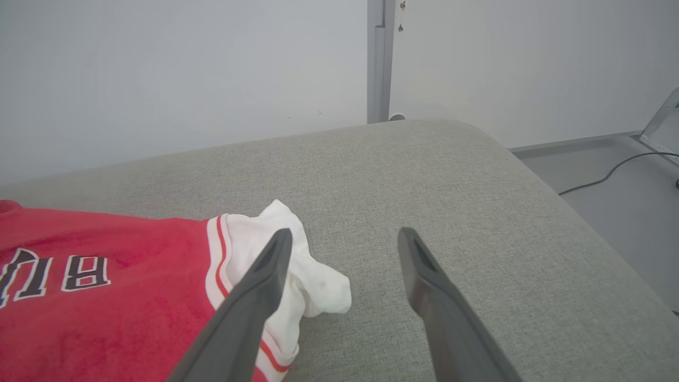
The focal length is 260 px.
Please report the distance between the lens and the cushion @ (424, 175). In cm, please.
About 30.4 cm.
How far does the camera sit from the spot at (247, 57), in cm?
About 45.6 cm.
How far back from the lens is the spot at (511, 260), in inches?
Maybe 8.8 in.
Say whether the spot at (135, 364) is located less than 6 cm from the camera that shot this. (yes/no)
no
